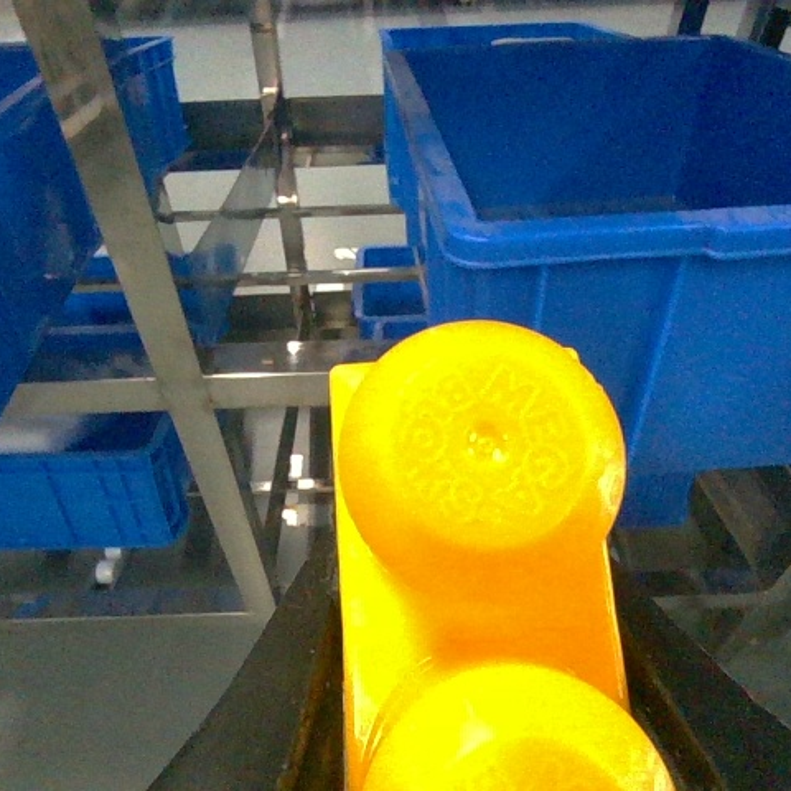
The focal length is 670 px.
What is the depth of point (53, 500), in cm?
84.3
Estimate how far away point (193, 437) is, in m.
0.566
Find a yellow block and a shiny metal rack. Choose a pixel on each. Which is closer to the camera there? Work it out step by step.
Yellow block: at (480, 562), depth ≈ 6.4 cm
Shiny metal rack: at (139, 315), depth ≈ 46.6 cm
Comparison: 6.4 < 46.6
Closer: yellow block
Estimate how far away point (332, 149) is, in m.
1.093
